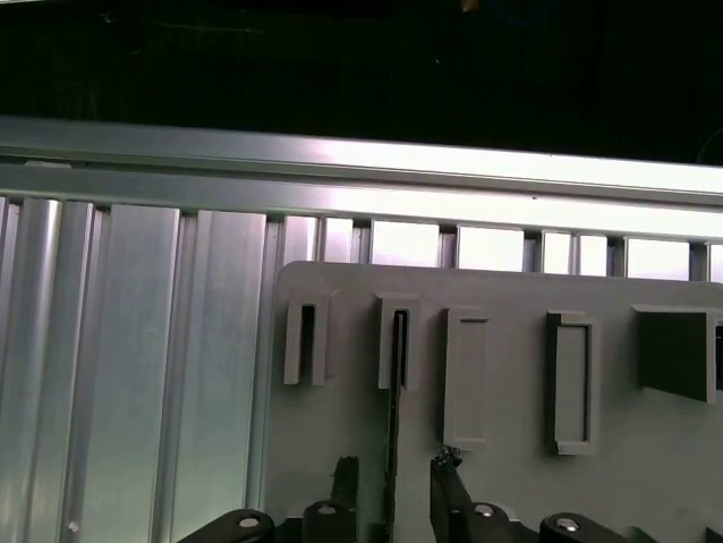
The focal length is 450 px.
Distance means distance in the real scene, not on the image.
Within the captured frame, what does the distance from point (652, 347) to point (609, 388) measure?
2.5 centimetres

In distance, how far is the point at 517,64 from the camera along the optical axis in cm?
99.5

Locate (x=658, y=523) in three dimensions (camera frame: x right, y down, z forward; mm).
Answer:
(130, 110, 193)

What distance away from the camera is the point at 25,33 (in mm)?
934

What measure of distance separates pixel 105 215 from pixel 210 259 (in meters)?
0.05

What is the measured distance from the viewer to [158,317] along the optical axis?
0.648ft

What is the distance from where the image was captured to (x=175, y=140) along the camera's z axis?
0.661 ft

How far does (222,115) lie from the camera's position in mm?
945

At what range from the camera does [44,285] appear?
0.20m

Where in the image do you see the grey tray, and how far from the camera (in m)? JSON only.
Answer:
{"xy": [509, 466], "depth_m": 0.193}

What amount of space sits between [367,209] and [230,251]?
6.4cm

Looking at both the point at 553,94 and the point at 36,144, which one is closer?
the point at 36,144

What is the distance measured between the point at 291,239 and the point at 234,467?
103 mm

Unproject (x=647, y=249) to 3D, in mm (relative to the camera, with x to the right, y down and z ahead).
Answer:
(134, -10, 209)

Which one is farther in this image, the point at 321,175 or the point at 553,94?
the point at 553,94

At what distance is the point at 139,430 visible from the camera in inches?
7.65

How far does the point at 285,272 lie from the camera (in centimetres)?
19.7
